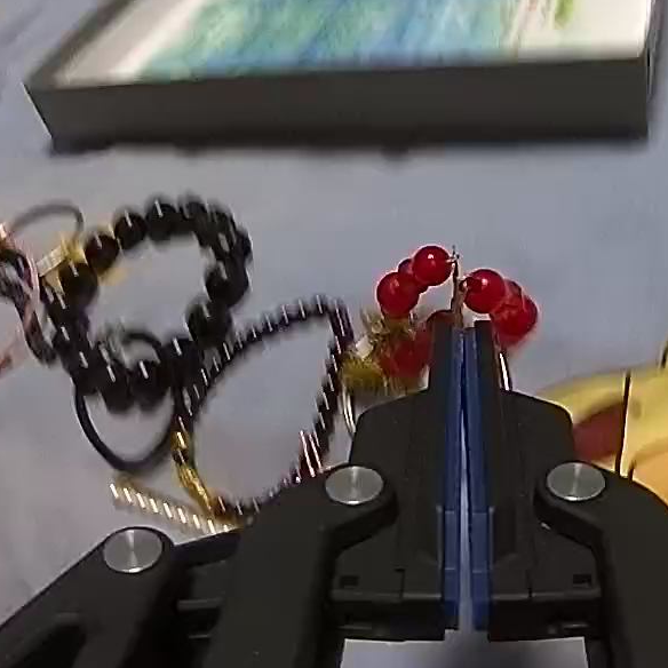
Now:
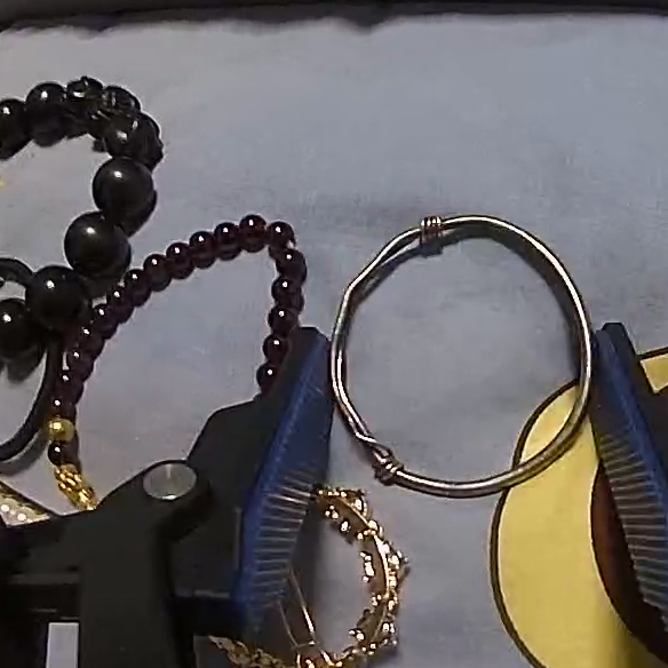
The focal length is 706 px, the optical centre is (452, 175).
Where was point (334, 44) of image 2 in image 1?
[373, 175]
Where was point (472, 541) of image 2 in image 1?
hidden
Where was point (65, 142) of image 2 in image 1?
[174, 239]
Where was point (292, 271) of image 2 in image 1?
[343, 334]
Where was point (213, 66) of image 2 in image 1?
[286, 188]
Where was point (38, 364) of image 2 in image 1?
[163, 400]
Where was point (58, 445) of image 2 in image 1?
[181, 455]
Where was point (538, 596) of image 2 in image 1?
hidden
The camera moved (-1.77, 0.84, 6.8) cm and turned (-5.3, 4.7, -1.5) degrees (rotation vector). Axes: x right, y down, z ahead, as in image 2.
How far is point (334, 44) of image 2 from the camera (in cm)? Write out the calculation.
Match in image 1: (373, 175)
Lens distortion: small
Without the rotation = (373, 175) rotated by (5.3, -4.7, 1.5) degrees = (314, 106)
Disparity in y = 106 - 44 = 62 px
Pixels from centre = 106 - 175 = -69 px
Depth = (focal length * move down - pixels from centre * move ahead) / disparity = (706 * 0.84 - (-69) * 6.8) / 62 = (593.04 - (-469.2)) / 62 = 1062.24 / 62 = 17.1 cm
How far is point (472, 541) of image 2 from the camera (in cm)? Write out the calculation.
Match in image 1: hidden, so can't triangulate
Depth by eye ~ 10.3 cm
